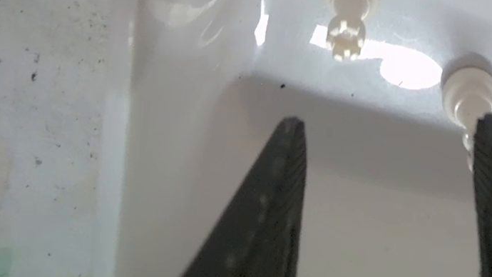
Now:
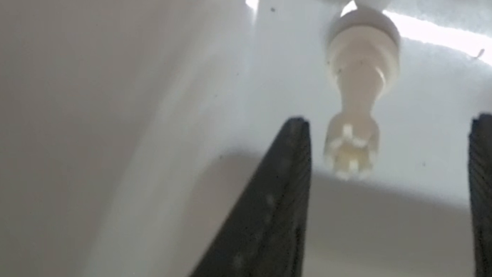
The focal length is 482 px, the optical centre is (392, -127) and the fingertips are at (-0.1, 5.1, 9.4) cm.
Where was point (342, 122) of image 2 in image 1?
[339, 22]
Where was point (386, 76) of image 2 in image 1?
out of view
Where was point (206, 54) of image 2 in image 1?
out of view
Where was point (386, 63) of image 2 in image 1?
out of view
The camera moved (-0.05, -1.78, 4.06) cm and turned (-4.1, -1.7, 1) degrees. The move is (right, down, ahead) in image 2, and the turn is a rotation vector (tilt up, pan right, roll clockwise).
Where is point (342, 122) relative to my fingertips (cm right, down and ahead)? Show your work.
Match in image 1: (339, 22)
Lens distortion: small
Corrected for the turn = (339, 22) rotated by (4.1, 1.7, -1) degrees = (357, -15)
Parallax in y = -15 - 122 = -137 px
Pixels from centre = -15 - (-127) = 112 px
Depth = (focal length * move down - pixels from centre * move ahead) / parallax = (482 * (-1.78) - 112 * 4.06) / (-137) = (-857.96 - 454.72) / (-137) = -1312.68 / (-137) = 9.6 cm
Right of the camera: about -1.0 cm
Down from the camera: about 4.6 cm
From the fingertips = (right, down, depth) - fingertips = (-1.0, 4.6, 9.6) - (-0.1, 5.1, 9.4) = (-0.9, -0.5, 0.2) cm
Between the fingers? yes
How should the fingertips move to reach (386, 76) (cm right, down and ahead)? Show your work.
Match in image 1: out of view, so can't triangulate
Estimated depth: about 11.2 cm
Right of the camera: about -0.1 cm
Down from the camera: about 4.4 cm
From the fingertips = (right, down, depth) - fingertips = (-0.1, 4.4, 11.2) - (-0.1, 5.1, 9.4) = (0.0, -0.7, 1.8) cm
Between the fingers? no
